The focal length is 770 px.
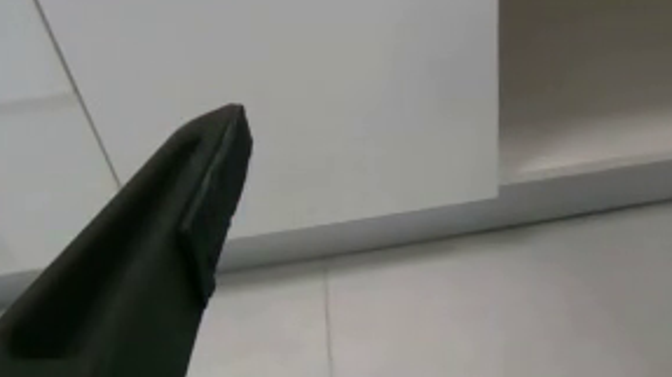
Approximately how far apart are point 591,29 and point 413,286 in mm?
423

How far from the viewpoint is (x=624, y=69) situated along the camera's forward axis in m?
0.934

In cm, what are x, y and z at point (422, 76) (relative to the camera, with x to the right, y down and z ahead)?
(8.6, -10.7, 73.2)

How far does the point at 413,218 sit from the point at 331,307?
13.9 centimetres

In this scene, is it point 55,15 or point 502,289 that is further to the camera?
point 502,289

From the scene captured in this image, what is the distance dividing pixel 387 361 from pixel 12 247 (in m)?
0.395

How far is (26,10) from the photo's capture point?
684 millimetres

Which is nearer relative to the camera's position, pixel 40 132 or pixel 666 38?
pixel 40 132

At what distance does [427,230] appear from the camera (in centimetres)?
93.5

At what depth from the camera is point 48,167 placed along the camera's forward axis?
791mm

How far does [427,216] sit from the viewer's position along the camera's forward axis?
0.916 metres

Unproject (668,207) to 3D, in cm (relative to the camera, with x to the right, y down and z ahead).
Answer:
(42.5, 2.5, 92.8)

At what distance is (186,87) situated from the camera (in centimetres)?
73.4

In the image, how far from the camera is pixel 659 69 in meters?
0.925

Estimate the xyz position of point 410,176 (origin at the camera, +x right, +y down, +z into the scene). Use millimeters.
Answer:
(83, -12, 813)

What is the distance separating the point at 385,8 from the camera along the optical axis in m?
0.686

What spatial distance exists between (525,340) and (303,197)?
0.935ft

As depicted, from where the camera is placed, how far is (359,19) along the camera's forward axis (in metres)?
0.691

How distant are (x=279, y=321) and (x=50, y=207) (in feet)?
0.853

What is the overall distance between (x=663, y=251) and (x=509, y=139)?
0.768 feet

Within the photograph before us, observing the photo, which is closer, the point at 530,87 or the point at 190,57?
the point at 190,57
